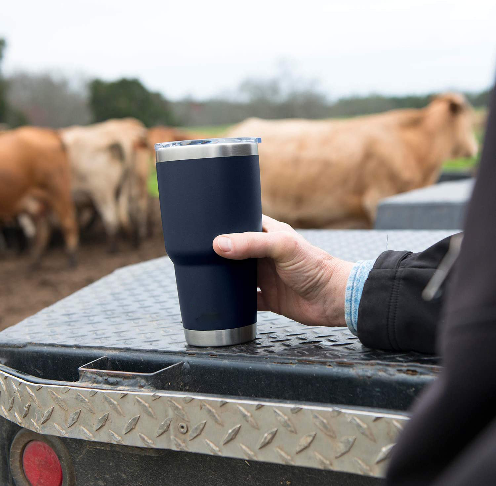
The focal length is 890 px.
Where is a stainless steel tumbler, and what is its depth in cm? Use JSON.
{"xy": [194, 225], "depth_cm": 84.5}
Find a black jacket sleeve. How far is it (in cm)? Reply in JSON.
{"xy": [401, 301], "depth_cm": 85.2}
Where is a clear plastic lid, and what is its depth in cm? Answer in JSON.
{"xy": [209, 141], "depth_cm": 83.0}
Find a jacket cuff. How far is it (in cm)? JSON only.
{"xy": [380, 301], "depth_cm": 86.6}
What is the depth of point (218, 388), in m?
0.859
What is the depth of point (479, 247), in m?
0.543
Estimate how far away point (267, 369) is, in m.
0.840
